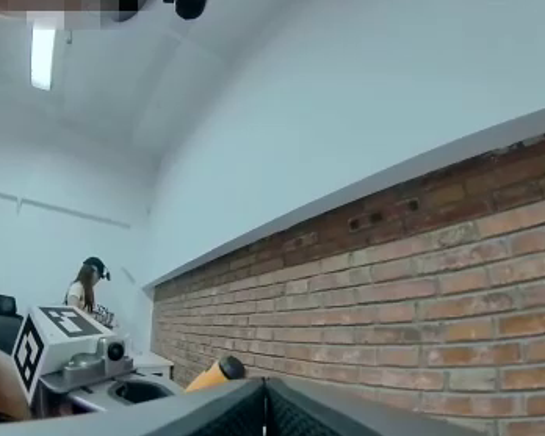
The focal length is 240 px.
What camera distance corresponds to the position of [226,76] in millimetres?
1943

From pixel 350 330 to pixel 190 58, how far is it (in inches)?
94.98

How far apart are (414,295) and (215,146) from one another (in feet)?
4.711

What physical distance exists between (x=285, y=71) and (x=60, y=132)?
289.9 centimetres

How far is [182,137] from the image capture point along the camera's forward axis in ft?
8.043

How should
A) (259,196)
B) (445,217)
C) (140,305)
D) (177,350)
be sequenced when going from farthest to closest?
(140,305) → (177,350) → (259,196) → (445,217)

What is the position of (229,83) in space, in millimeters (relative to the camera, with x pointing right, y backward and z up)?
(-325, -1786, 1062)

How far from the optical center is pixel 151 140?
108.33 inches

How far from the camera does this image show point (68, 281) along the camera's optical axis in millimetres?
1833

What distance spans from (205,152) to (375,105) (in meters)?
1.275

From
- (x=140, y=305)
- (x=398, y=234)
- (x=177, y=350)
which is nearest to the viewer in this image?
(x=398, y=234)

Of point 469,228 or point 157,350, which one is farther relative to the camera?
point 157,350

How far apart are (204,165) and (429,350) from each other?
1601mm

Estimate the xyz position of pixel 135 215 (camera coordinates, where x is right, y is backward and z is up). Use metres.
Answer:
(-1.592, -2.550, 0.072)

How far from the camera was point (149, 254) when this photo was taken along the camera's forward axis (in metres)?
2.219

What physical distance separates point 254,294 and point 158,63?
7.326 feet

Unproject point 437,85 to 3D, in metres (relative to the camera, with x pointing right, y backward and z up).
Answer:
(0.430, -0.537, 0.365)

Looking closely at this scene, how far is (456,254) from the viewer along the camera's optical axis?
1.655 ft

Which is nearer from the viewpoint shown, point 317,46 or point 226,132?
point 317,46

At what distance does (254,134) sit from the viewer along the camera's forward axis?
119.4 cm

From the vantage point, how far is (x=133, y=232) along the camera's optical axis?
8.083ft

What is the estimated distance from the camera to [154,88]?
2169 millimetres

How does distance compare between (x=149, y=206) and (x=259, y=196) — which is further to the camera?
(x=149, y=206)
